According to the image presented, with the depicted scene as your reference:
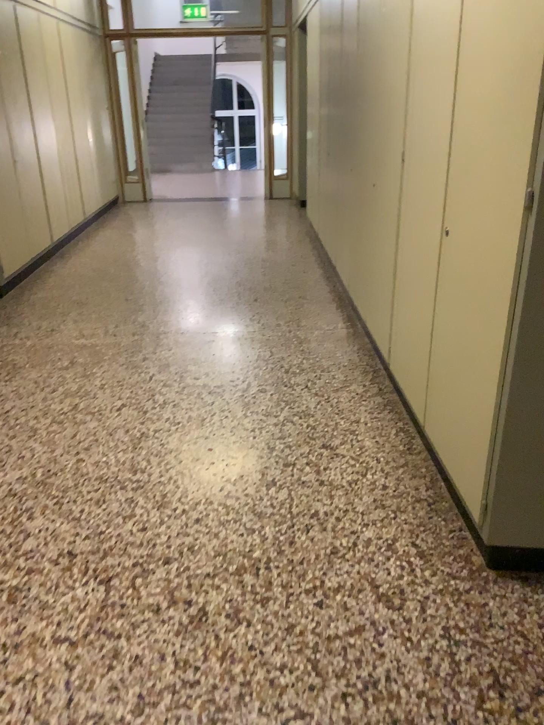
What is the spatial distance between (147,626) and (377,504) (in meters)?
0.93

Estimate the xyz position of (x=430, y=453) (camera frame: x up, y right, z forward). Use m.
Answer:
(-0.41, 0.66, 2.49)

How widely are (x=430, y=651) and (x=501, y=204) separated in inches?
48.4

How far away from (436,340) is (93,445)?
5.08 feet

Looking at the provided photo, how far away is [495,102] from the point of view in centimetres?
162

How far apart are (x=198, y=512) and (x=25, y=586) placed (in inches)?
24.5

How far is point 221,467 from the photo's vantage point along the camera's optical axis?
2510mm

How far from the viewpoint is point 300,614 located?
1767mm

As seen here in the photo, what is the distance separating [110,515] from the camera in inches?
87.4

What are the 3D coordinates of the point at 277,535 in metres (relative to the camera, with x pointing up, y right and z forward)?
(-0.63, 0.02, 2.10)

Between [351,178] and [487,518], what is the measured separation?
2661mm

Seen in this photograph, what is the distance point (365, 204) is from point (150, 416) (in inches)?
68.0

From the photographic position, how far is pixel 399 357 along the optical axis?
286 centimetres

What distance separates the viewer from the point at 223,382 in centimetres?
326

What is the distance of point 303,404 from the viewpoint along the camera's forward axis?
300 cm

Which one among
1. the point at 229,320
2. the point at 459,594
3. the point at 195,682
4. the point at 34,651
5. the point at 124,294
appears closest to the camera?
the point at 195,682

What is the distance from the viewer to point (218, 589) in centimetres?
187

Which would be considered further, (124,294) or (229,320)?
(124,294)

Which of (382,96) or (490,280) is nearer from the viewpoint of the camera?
(490,280)

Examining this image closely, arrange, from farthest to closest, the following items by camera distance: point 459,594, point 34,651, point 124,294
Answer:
point 124,294 → point 459,594 → point 34,651

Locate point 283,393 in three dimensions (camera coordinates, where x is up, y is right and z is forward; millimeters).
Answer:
(-203, 65, 3115)

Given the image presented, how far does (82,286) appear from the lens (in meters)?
4.96

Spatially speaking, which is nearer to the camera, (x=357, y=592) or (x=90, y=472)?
(x=357, y=592)
